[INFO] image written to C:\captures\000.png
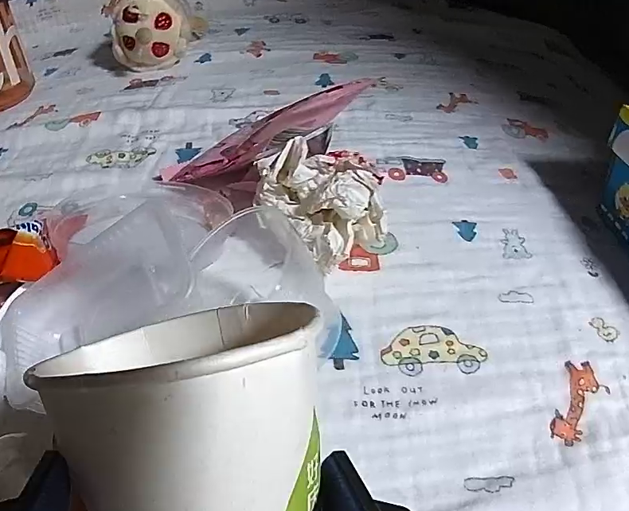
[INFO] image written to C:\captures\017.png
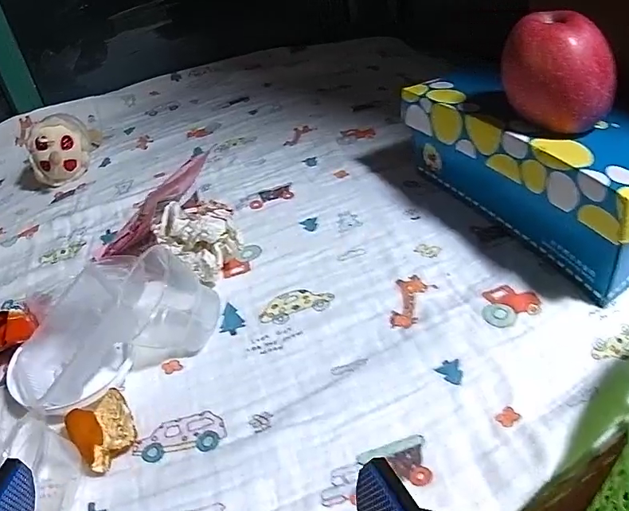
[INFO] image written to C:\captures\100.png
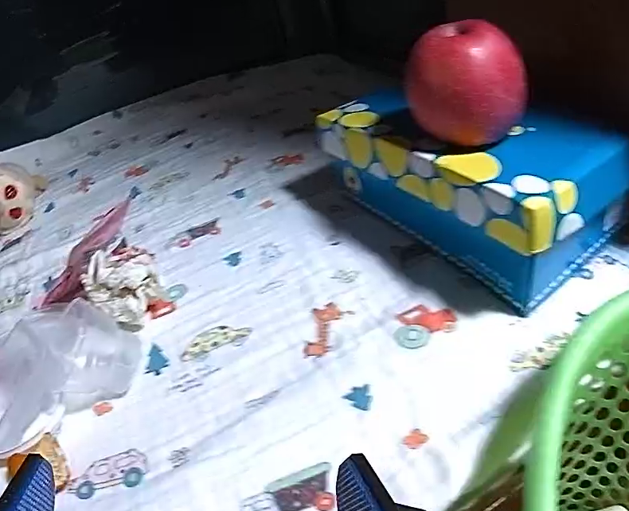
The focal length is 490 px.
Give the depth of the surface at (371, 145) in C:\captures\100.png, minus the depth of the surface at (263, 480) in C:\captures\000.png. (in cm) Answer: 27.5 cm.
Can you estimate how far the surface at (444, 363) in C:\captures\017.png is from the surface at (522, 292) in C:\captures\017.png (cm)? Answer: Approx. 8.3 cm.
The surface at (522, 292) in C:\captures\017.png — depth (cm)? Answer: Approx. 30.7 cm.
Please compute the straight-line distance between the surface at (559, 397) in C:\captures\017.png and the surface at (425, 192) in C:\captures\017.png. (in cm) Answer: Approx. 22.4 cm.
